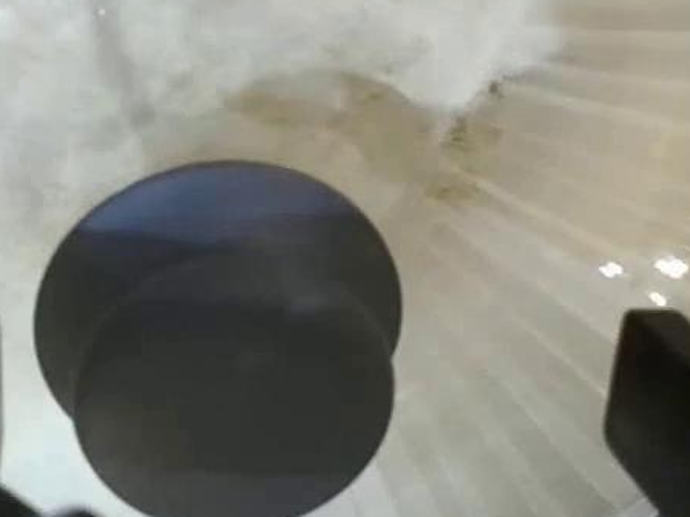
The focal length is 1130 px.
Q1. What's the camera's distance to the lid near x=169, y=45?
A: 12.9 centimeters
B: 27.3 centimeters
C: 57.6 centimeters
A1. B

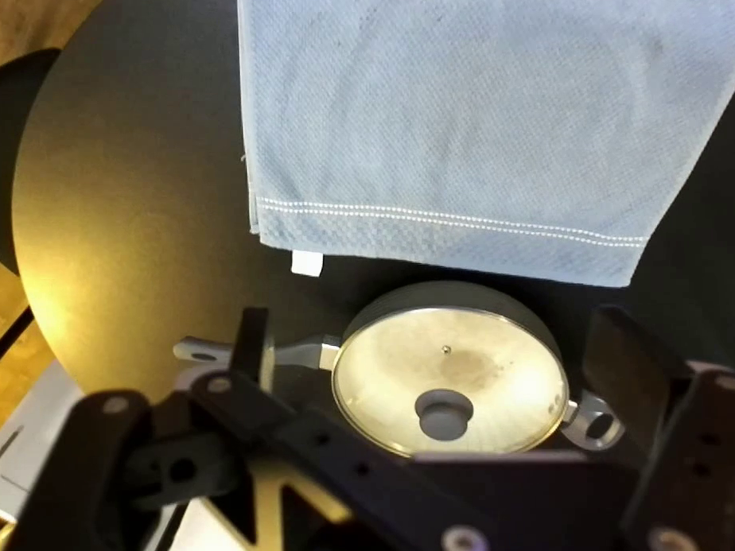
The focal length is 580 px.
Q2. What's the camera's distance to the spot at pixel x=539, y=23?
A: 72.5 centimeters
B: 50.1 centimeters
A2. B

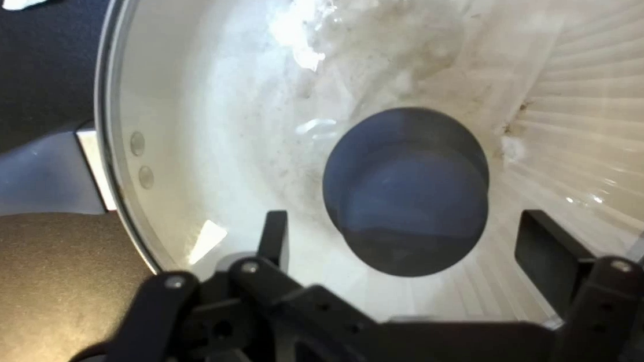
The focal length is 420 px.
Q3. What's the camera's distance to the spot at pixel x=473, y=40?
A: 23.6 centimeters
B: 16.0 centimeters
A3. A

